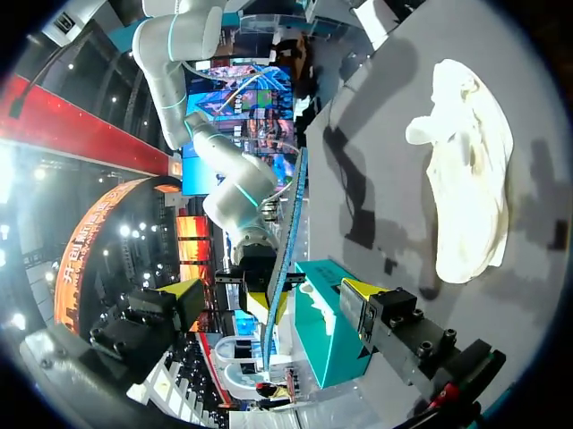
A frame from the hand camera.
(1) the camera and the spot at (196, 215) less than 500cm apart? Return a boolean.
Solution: false
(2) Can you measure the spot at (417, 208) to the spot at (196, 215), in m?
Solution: Around 7.331m, point to point.
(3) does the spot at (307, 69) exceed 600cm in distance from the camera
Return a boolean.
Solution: false
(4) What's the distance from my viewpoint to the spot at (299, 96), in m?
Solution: 3.377m, roughly.
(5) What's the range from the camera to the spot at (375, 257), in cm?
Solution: Its depth is about 42.4cm.
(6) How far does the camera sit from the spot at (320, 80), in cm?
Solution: I'd say 239.3cm.
